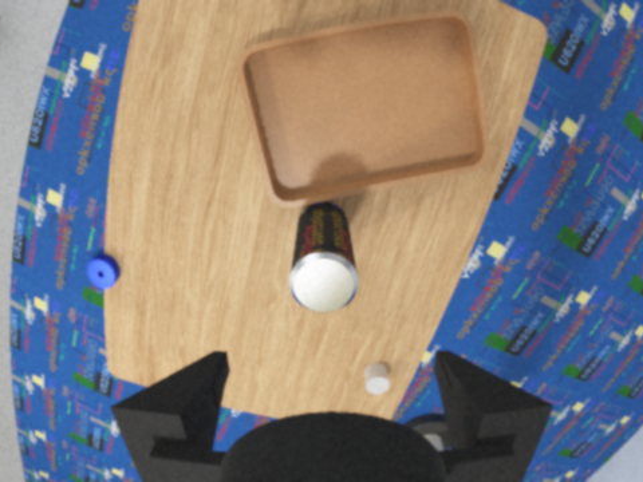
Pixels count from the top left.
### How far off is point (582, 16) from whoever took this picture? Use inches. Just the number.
13.4

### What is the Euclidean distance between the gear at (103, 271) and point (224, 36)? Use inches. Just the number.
11.5

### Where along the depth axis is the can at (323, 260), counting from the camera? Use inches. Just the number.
11.9

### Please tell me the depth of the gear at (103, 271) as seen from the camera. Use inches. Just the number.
17.3

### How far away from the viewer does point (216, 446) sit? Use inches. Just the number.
22.8

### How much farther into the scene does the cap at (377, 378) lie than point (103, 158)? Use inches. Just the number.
3.1

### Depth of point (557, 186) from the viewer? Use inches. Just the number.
16.4

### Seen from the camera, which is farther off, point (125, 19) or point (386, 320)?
point (386, 320)

